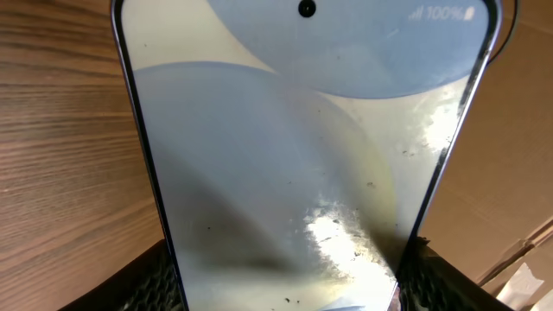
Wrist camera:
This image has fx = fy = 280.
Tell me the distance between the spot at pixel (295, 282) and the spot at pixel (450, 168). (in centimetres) 75.2 cm.
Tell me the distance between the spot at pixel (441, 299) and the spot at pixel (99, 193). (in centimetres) 22.2 cm.
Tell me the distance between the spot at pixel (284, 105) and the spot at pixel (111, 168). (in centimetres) 18.4 cm.
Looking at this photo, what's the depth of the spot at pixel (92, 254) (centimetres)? 24.0 cm.
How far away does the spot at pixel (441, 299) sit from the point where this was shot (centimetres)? 7.0 cm.
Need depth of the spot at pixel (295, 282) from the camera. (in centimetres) 9.2 cm.
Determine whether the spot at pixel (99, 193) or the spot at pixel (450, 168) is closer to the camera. The spot at pixel (99, 193).
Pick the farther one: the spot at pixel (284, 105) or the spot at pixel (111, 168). The spot at pixel (111, 168).
